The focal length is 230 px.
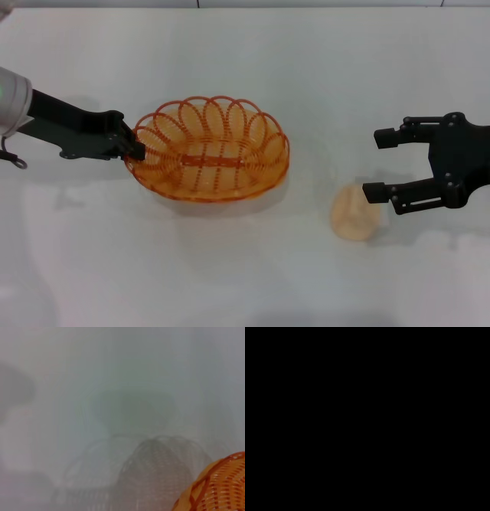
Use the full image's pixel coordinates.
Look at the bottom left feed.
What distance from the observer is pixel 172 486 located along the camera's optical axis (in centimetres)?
27.8

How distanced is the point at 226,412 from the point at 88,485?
269 millimetres

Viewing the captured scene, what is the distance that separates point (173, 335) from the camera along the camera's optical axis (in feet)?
1.114

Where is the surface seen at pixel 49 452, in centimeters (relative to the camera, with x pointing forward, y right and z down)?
(20.1, -6.1, 2.8)

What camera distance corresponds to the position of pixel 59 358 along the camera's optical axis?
225mm

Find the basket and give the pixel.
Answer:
(218, 488)

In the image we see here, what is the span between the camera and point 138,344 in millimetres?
294

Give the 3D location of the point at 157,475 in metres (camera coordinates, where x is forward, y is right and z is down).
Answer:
(0.267, 0.042, 0.063)

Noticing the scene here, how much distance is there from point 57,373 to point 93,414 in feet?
0.171

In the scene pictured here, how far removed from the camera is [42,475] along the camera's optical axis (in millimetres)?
194

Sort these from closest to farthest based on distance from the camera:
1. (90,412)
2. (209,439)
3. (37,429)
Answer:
1. (37,429)
2. (90,412)
3. (209,439)

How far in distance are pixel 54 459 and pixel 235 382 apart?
35.4 cm

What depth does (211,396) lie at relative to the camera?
0.364 m

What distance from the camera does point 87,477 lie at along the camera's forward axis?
0.217 m

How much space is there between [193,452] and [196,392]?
0.090 metres

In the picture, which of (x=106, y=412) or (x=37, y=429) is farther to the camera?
(x=106, y=412)

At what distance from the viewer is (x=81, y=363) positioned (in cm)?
23.8

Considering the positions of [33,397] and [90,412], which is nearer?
[33,397]
